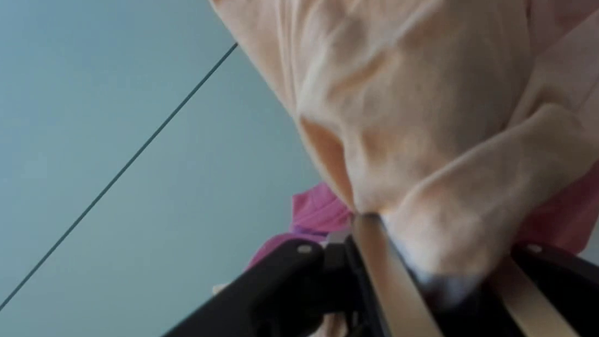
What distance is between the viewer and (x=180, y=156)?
1.116 m

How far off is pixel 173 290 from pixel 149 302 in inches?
2.73

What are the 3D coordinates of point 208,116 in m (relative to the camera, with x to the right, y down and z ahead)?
(-0.250, -0.145, 1.125)

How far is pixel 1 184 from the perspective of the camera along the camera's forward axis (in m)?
1.170

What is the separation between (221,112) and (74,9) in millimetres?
597

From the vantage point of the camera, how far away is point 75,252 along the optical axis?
1.107m

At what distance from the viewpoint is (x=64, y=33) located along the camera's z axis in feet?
4.127

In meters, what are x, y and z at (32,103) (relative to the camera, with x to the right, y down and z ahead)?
(-0.782, -0.192, 1.222)

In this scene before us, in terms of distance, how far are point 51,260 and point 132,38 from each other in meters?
0.662

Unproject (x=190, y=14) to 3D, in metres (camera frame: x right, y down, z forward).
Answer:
(-0.320, -0.455, 1.203)

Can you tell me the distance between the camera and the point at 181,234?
1.075 metres

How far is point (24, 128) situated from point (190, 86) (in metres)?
0.501

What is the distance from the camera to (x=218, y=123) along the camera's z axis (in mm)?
1117

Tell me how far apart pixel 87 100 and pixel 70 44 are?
0.199 meters

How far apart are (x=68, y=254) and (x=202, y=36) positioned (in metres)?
0.702

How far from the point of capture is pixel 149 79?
3.873ft

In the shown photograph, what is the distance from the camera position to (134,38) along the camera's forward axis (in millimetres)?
1215

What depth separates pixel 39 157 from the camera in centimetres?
117.7
